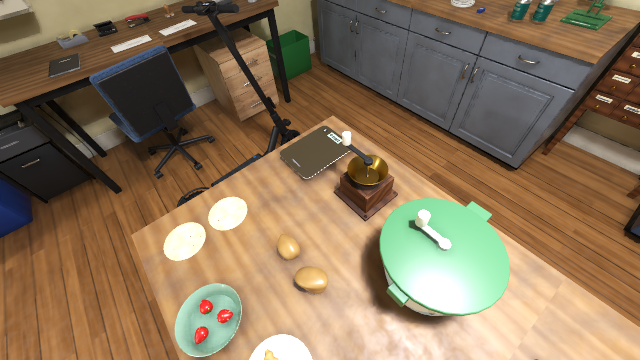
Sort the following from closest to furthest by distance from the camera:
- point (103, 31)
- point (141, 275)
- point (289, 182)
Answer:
point (289, 182)
point (141, 275)
point (103, 31)

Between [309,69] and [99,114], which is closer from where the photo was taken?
[99,114]

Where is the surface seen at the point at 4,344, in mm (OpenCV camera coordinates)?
(-1696, 884, 1444)

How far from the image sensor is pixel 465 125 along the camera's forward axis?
75.96 inches

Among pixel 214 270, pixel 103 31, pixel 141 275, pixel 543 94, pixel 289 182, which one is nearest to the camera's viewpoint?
pixel 214 270

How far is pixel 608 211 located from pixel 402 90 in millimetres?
1544

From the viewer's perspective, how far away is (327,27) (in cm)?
251.4

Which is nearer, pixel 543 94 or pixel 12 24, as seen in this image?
pixel 543 94

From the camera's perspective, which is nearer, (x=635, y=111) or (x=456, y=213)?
(x=456, y=213)

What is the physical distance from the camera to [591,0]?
155.4 cm

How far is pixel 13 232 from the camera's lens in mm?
1895

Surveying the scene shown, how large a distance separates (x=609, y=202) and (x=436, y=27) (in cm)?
155.2

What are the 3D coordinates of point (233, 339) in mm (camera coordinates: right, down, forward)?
(-197, 363, 612)

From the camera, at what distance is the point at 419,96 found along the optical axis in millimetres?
2111

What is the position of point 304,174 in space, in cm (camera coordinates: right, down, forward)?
(-5.1, -1.8, 87.7)

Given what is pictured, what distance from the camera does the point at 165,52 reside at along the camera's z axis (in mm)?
1534

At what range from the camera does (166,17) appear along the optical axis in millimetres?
1869

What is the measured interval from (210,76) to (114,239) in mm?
1498

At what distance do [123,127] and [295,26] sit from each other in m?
1.957

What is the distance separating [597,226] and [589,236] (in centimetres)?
10.3

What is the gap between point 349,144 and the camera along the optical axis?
744 mm

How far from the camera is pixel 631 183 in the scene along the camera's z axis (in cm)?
176.4

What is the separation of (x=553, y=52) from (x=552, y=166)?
0.922 metres
